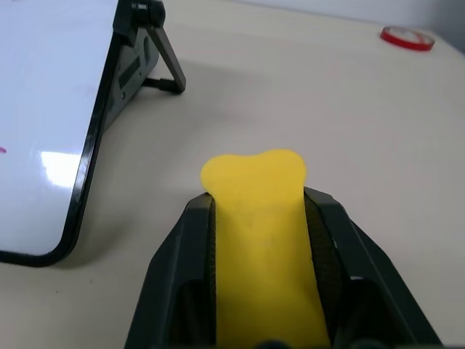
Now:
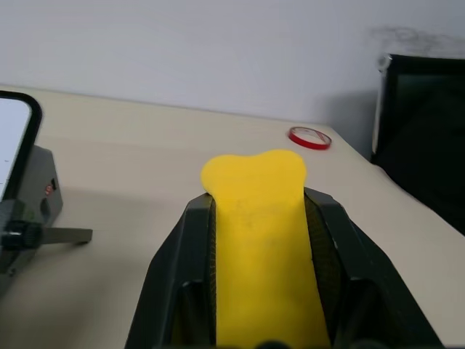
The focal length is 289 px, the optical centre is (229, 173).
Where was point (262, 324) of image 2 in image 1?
moved
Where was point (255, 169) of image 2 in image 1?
moved
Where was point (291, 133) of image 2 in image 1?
[385, 33]
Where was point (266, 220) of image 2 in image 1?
moved
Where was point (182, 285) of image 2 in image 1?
on the gripper
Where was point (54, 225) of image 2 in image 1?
[151, 74]
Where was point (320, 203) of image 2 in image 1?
on the gripper
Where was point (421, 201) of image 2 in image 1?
out of view
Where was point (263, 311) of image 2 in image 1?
moved
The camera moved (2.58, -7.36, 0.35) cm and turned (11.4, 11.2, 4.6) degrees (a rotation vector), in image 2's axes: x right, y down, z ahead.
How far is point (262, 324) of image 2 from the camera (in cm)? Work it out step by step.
Same point in image 1: it moved, so can't triangulate
Depth ~ 7.8 cm
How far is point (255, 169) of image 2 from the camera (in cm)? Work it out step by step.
Same point in image 1: it moved, so can't triangulate
Depth ~ 10.0 cm
